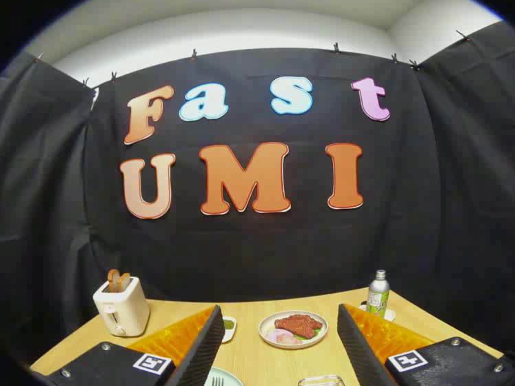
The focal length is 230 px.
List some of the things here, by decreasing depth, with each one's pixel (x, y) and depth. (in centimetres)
orange letter: [345, 195]; 88.8 cm
pink letter: [366, 87]; 86.7 cm
orange letter: [264, 170]; 85.9 cm
blue letter: [294, 96]; 85.3 cm
orange letter: [131, 169]; 83.6 cm
blue letter: [207, 100]; 83.4 cm
orange letter: [143, 107]; 82.0 cm
cooked meat: [303, 325]; 55.2 cm
green and white bottle: [378, 289]; 52.3 cm
white toaster: [126, 313]; 45.1 cm

